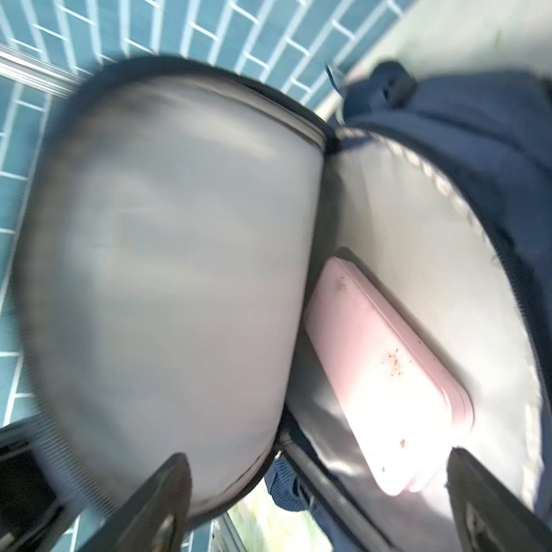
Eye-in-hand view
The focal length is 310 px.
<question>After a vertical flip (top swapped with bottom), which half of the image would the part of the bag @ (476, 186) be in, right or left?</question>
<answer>Right.</answer>
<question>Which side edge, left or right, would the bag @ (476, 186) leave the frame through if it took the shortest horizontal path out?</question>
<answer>Right.</answer>
